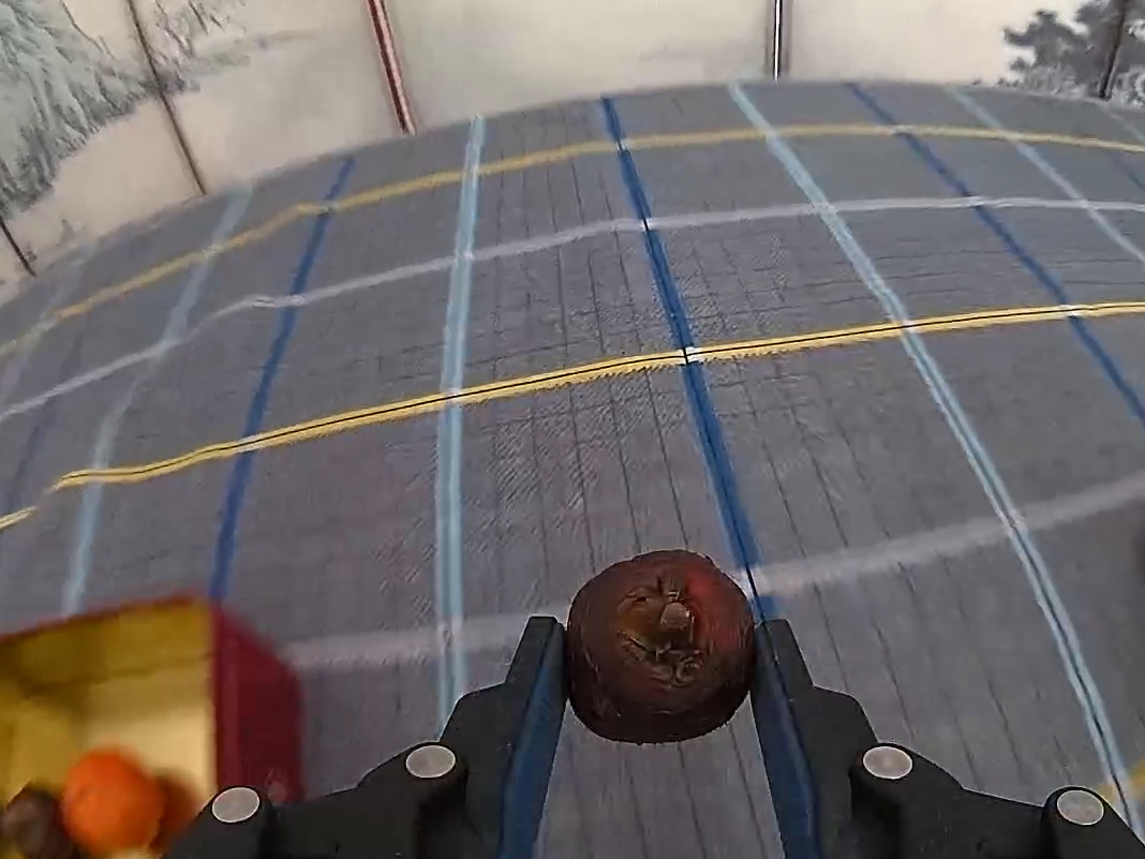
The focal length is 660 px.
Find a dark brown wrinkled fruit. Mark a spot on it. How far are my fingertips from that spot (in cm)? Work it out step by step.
Where the fingertips would meet: pixel (653, 636), depth: about 13.1 cm
Dark brown wrinkled fruit: pixel (657, 662), depth: about 10.8 cm
Ahead = object depth - fingertip depth = 10.8 - 13.1 = -2.3 cm
Right of the fingertips: about 0.1 cm
Down from the fingertips: about -0.1 cm
Straight-line distance = sqrt(ahead^2 + right^2 + down^2) = sqrt((-2.3)^2 + 0.1^2 + (-0.1)^2) = 2.3 cm
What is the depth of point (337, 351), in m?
0.302
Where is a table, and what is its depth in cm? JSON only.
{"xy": [760, 338], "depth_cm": 28.7}
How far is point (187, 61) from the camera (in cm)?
67.6
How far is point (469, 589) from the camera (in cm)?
22.0
